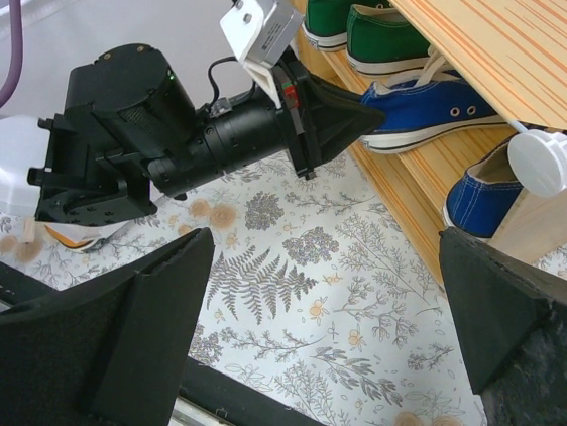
1. If you had to nudge the green sneaker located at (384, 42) into the gripper's reach, which direction, right or left, in the camera frame would you nudge it?
left
2. If a vertical line swept across the image from left to right, which would it hit last: the white knob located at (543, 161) or the green sneaker?
the white knob
3. If you had to point to where the white knob is, would you point right or left of centre?
right
4. In top-left-origin pixel coordinates, would checking whether the y of the white knob is below the y of the green sneaker numerically return true?
no
5. Which would a tape measure from the camera show a smaller reading for, the white knob or the green sneaker?
the white knob
